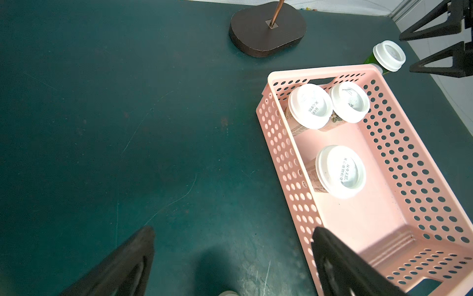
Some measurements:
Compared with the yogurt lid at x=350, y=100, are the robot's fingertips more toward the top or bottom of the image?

Bottom.

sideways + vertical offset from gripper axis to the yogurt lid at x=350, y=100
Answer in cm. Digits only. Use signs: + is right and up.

20.1, 2.2

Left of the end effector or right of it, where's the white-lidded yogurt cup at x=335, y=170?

right

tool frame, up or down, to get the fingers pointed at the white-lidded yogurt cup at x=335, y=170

down

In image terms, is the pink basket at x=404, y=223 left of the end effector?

No.

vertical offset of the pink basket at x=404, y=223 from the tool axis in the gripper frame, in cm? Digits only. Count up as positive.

-18.4

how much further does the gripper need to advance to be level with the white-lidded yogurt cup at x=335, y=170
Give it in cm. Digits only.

13.0

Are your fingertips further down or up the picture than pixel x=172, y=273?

Up.

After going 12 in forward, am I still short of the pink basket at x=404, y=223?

No.

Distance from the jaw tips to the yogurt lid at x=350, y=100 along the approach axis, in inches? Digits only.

8.8

